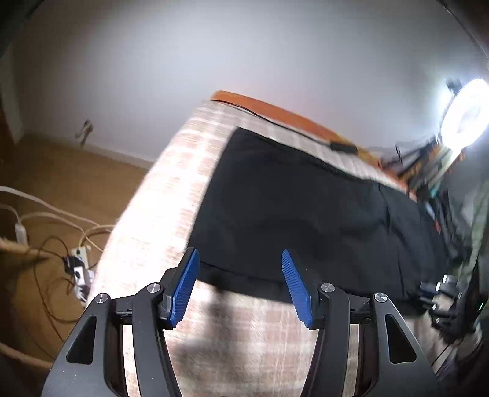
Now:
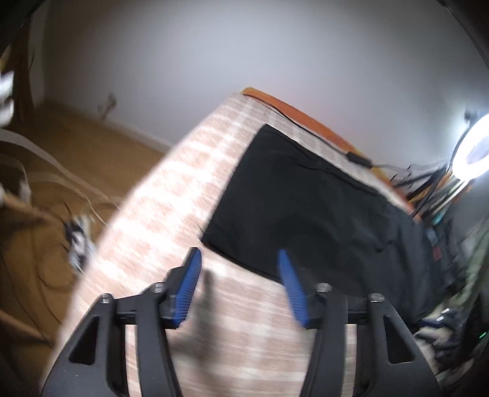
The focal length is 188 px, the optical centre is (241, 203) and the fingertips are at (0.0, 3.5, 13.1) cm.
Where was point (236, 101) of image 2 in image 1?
[205, 109]
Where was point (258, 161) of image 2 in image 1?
[234, 164]
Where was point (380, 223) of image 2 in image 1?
[372, 208]
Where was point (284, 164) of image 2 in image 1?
[263, 164]
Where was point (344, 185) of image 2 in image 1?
[328, 176]
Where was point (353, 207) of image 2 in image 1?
[340, 196]
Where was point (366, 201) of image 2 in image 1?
[355, 188]
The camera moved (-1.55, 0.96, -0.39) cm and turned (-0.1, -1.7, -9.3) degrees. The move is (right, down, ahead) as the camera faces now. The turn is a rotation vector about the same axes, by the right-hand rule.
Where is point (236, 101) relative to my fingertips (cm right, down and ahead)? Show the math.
Match in image 1: (205, 109)
Lens distortion: noticeable, but triangulation still works here
Without the rotation = (205, 109) rotated by (0.1, 1.7, 9.3) degrees = (226, 105)
Shift in x = 226 - 236 = -10 px
Pixels from centre = 226 - 241 = -15 px
Depth = (focal length * move right - pixels from centre * move ahead) / shift = (188 * (-1.55) - (-15) * (-0.39)) / (-10) = (-291.4 - 5.85) / (-10) = -297.25 / (-10) = 29.7 cm
Right of the camera: about -1.0 cm
Down from the camera: about -18.1 cm
From the fingertips = (right, down, depth) - fingertips = (-1.0, -18.1, 29.7) - (0.0, 3.5, 13.1) = (-1.0, -21.6, 16.6) cm
Between the fingers? no
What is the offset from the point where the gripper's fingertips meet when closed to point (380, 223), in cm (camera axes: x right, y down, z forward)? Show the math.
Match in image 1: (372, 208)
Lens distortion: too large to triangulate
Depth: about 24.1 cm
Right of the camera: about 22.4 cm
Down from the camera: about 3.4 cm
From the fingertips = (right, down, depth) - fingertips = (22.4, 3.4, 24.1) - (0.0, 3.5, 13.1) = (22.4, -0.1, 11.0) cm
Between the fingers? no
